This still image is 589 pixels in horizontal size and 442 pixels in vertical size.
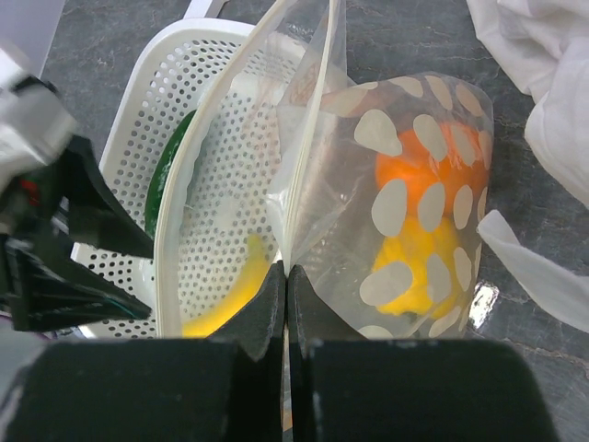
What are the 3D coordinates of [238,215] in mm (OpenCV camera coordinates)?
(-62, -7, 416)

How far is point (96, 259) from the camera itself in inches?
16.49

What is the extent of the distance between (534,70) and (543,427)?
1.137 feet

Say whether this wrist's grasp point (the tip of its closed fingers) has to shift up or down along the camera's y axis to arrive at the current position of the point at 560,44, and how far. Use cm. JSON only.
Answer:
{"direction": "up", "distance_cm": 12.8}

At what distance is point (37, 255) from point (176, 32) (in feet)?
0.85

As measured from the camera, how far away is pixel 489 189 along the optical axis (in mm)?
315

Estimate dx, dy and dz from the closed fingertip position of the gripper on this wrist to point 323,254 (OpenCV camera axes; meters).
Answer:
(0.016, -0.006, 0.017)

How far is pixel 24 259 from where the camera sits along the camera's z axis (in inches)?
8.41

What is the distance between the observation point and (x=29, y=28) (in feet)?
1.93

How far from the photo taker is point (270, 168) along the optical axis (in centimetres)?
39.7

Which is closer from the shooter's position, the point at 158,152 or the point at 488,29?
the point at 488,29

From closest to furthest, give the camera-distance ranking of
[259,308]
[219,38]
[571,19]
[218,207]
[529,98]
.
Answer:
[259,308] → [571,19] → [529,98] → [219,38] → [218,207]

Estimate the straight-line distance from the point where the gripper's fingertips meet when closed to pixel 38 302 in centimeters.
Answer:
18.8

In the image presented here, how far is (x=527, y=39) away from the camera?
0.29m

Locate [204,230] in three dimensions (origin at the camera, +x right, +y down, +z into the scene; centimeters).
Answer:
(-10.5, 1.0, 43.1)

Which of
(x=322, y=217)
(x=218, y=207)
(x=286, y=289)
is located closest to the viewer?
(x=286, y=289)

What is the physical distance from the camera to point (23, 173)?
213 mm

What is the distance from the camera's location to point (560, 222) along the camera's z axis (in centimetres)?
29.3

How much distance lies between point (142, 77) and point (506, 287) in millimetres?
409

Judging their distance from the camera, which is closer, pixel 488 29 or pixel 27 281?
pixel 27 281

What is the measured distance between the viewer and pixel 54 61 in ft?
1.88

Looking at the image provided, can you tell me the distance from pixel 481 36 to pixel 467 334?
10.51 inches

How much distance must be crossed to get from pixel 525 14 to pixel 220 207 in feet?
1.07

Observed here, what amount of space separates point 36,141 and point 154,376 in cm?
19.8

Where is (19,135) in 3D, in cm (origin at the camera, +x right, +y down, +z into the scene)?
(-13.4, -4.2, 17.5)

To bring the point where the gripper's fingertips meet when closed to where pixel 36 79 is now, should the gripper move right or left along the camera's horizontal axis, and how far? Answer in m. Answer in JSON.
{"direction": "left", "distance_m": 0.134}
